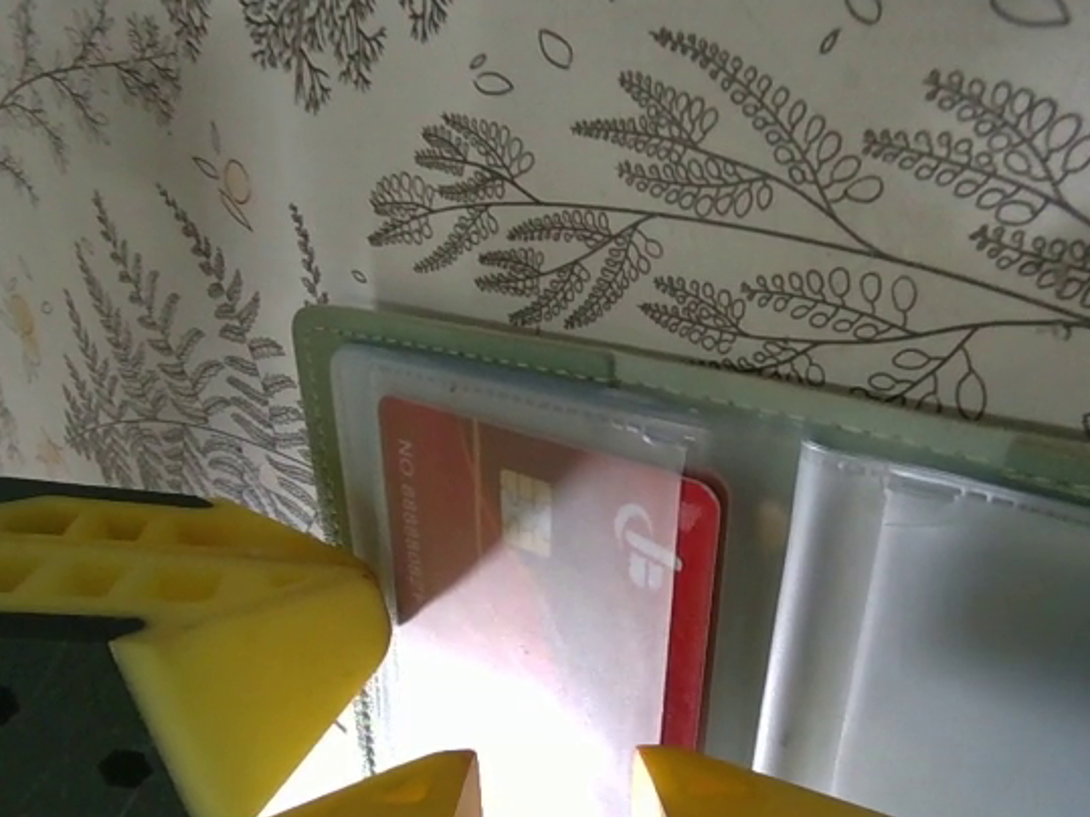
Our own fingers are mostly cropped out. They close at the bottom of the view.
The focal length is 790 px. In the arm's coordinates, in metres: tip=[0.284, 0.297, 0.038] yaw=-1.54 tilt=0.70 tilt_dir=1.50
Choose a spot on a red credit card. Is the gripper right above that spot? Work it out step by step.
Red credit card: pixel (563, 547)
Where the gripper would land: (644, 708)
Offset right in the picture ≈ -0.012 m
Offset up in the picture ≈ 0.020 m
Picture right, in the arm's axes = (cos(yaw), sin(yaw)) = (cos(-1.54), sin(-1.54)) = (0.031, -1.000)
Picture up, in the arm's axes = (-sin(yaw), cos(yaw)) = (1.000, 0.031)
Move = offset right * picture right + offset up * picture up = -0.012 * (0.031, -1.000) + 0.020 * (1.000, 0.031) = (0.020, 0.013) m
Goal = tip + move = (0.284, 0.297) + (0.020, 0.013) = (0.304, 0.310) m
Distance to move = sqrt(0.020^2 + 0.013^2) = 0.024 m
Lined up (within 0.02 m)? 0.024 >= 0.02, so no
